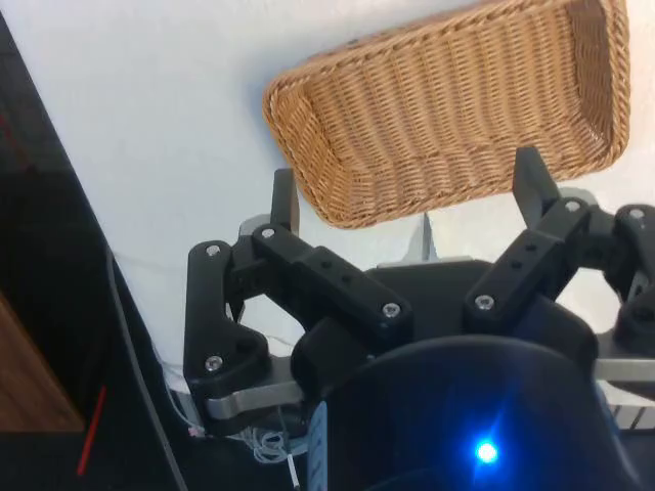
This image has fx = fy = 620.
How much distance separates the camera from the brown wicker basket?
about 23.4in
